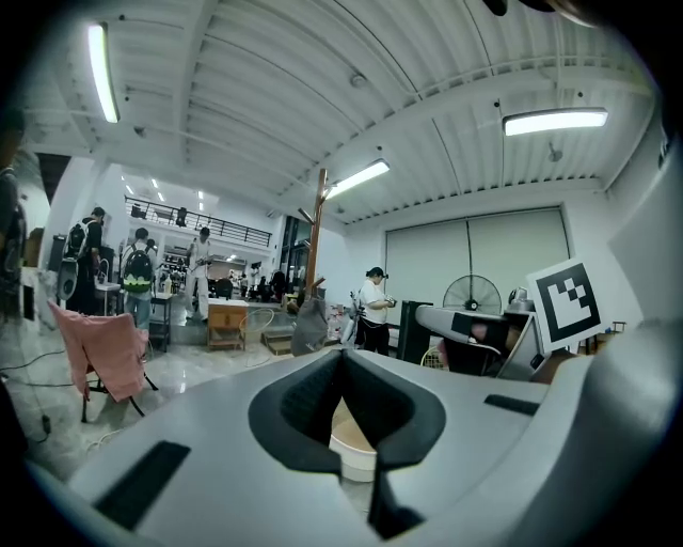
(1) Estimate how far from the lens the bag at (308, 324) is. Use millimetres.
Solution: 620 millimetres
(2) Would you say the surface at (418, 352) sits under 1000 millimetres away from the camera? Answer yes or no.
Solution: no
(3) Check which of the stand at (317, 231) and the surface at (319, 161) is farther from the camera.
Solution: the surface at (319, 161)
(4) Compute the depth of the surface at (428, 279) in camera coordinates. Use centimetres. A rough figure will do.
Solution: 324 centimetres
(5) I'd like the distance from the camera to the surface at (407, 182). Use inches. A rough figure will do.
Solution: 101 inches
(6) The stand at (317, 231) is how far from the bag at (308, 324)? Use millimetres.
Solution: 422 millimetres
